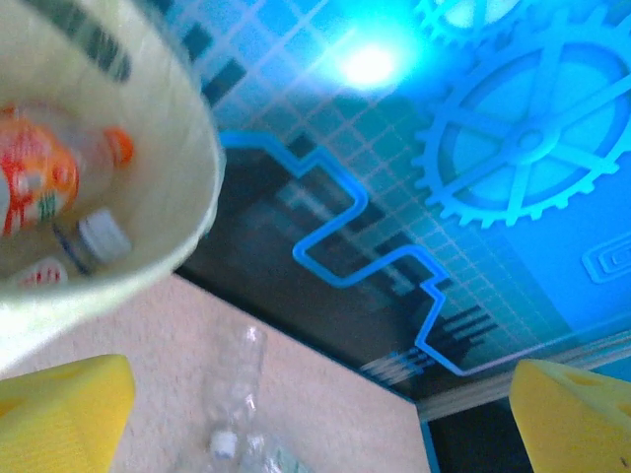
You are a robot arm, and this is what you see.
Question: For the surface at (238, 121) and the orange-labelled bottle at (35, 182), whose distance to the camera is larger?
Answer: The surface at (238, 121), by depth.

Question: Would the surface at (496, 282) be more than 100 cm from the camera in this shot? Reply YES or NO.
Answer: NO

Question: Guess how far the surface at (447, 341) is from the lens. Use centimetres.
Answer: Maybe 78.8 cm.

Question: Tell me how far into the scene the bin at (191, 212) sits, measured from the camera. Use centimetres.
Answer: About 23.1 cm.

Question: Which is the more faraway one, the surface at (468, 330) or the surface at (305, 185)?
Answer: The surface at (468, 330) is the more distant one.

